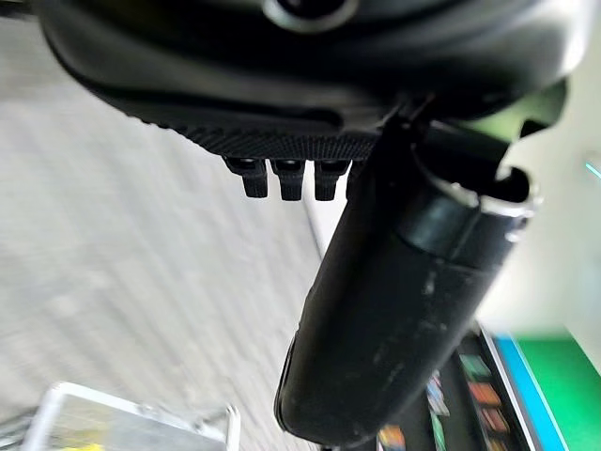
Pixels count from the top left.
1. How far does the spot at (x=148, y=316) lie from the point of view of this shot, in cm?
93.6 centimeters
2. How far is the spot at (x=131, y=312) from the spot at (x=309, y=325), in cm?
100.0 centimeters
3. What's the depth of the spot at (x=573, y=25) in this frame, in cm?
4.0 centimeters
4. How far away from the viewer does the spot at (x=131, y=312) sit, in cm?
87.9 centimeters
